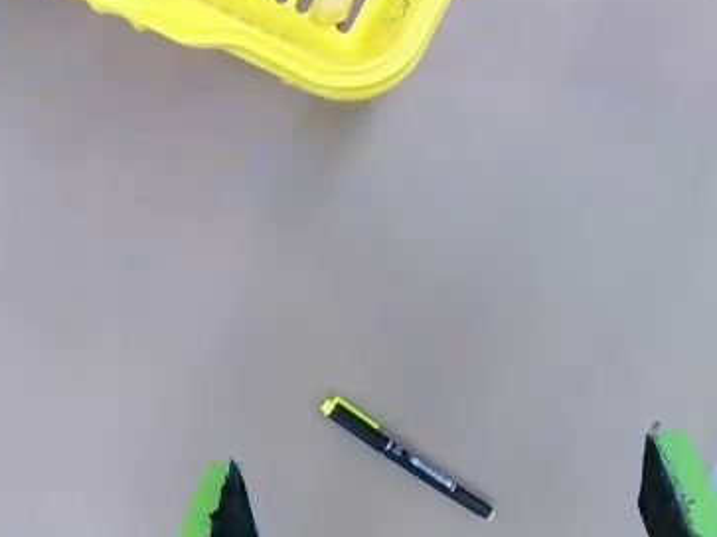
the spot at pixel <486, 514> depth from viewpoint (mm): 444
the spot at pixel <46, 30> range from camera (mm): 415
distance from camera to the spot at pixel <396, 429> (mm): 446
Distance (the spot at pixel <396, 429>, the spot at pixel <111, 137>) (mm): 256
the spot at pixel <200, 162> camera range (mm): 425
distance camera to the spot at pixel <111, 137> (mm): 424
